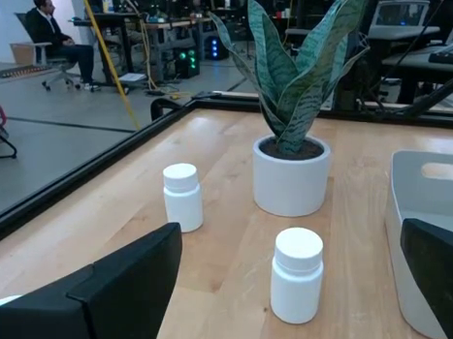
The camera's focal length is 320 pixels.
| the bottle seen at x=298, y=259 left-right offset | Right: 1.7 cm. |
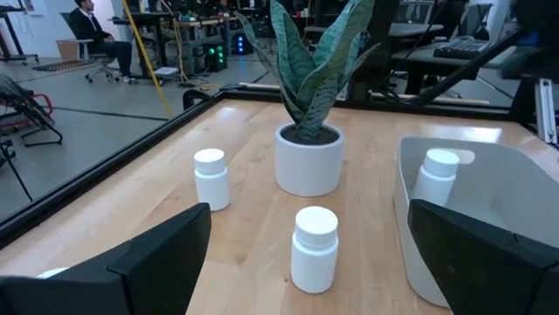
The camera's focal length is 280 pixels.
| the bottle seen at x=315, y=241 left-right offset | Right: 1.7 cm. |
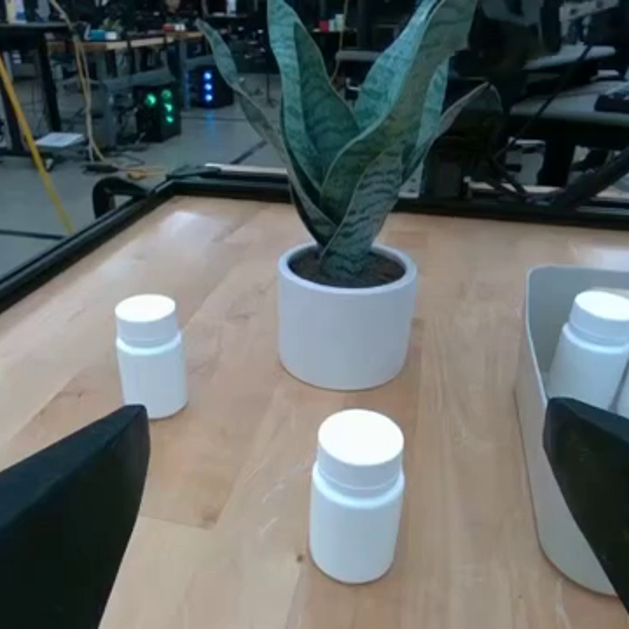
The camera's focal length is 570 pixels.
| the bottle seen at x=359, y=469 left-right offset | Right: 1.7 cm. |
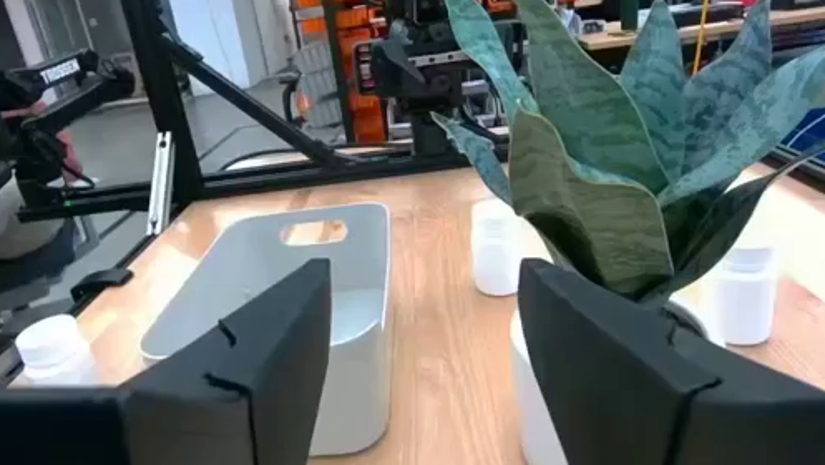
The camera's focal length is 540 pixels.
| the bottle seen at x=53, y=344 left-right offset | Left: 21.6 cm. |
